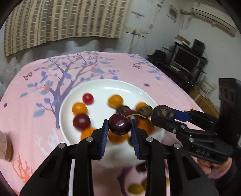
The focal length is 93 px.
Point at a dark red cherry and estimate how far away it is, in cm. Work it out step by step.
Location: (119, 124)
Edge pixels: (110, 116), (127, 132)
Apparent span = sqrt((127 - 110)**2 + (132 - 116)**2) = 23 px
True span ~ 3.0 cm
Distance = focal length * true span / apparent span = 93 * 3.0 / 23 = 12.1 cm
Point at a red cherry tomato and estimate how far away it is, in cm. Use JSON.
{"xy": [88, 99], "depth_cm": 23.2}
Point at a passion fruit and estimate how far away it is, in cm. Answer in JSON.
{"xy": [163, 114], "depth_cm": 13.8}
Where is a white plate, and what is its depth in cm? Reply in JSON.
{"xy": [105, 89], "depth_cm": 29.2}
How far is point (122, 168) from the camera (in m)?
0.147
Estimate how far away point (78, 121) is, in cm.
16.5
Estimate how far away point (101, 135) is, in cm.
8.9
